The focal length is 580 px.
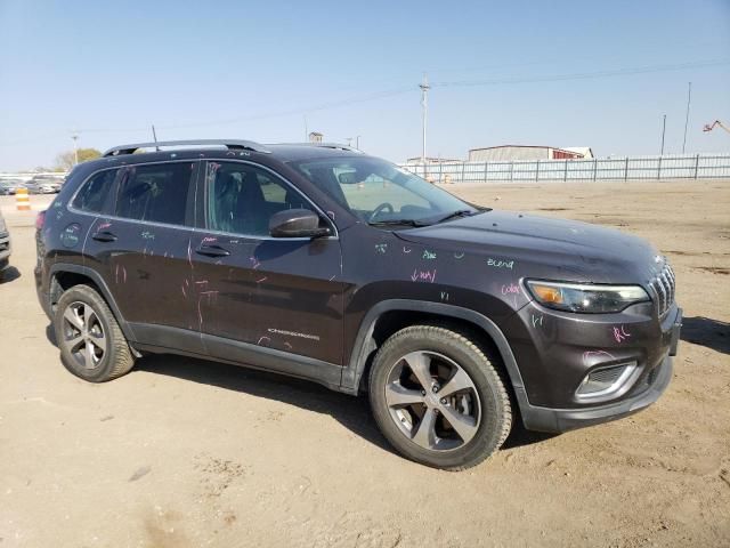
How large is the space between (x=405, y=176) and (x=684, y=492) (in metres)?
2.83

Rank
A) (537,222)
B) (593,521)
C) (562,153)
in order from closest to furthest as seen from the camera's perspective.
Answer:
1. (593,521)
2. (537,222)
3. (562,153)

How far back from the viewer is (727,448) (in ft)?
10.9

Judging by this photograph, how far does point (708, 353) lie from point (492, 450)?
9.03 ft

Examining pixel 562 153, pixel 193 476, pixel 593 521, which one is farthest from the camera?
pixel 562 153

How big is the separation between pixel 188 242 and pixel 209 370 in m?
1.44

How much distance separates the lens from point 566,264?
2.92 metres

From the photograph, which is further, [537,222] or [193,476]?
[537,222]

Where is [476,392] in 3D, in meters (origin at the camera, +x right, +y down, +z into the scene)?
(0.59, 0.63, 3.08)

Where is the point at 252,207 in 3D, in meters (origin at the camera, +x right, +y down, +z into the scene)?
(-0.75, -0.45, 3.87)

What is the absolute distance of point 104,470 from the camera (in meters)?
3.37

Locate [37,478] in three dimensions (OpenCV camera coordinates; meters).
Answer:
(-1.87, 1.17, 3.31)

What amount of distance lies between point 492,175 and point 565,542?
50.3m

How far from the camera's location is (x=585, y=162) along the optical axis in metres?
44.6

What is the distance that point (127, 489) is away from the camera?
317 centimetres

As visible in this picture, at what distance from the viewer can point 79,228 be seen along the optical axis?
15.4 feet

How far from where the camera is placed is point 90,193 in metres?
4.78

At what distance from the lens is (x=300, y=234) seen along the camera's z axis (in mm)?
3453

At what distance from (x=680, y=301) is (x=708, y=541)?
14.3 feet

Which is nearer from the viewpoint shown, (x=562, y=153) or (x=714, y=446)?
(x=714, y=446)

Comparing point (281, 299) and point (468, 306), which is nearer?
point (468, 306)

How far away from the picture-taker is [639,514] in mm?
2809

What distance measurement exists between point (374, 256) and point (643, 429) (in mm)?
2022
